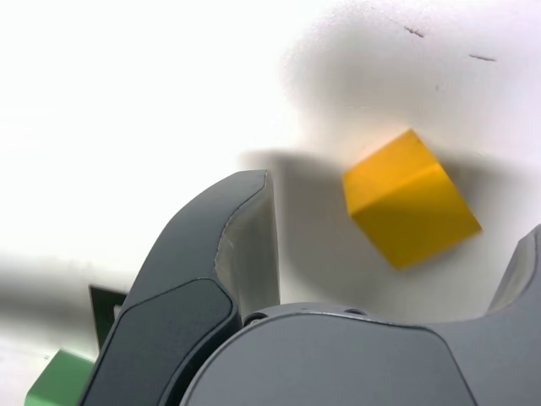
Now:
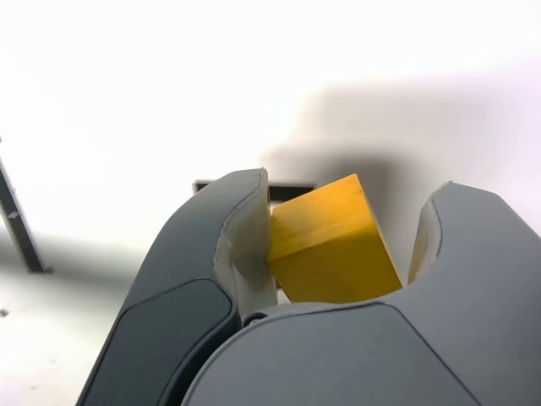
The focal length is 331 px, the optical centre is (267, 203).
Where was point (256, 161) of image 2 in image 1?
hidden
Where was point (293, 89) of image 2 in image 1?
hidden
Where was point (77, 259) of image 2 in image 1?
out of view
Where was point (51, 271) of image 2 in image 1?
out of view
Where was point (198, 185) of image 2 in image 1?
[91, 288]
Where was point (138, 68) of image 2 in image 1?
[25, 170]
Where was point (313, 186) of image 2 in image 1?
hidden
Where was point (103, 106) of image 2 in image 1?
out of view
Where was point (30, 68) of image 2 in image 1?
out of view
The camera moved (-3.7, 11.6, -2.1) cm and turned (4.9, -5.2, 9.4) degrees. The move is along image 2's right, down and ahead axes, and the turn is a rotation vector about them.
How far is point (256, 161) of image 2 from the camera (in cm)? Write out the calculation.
Same point in image 1: hidden, so can't triangulate
Depth ~ 25.3 cm
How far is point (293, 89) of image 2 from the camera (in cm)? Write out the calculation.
Same point in image 1: hidden, so can't triangulate
Depth ~ 22.6 cm
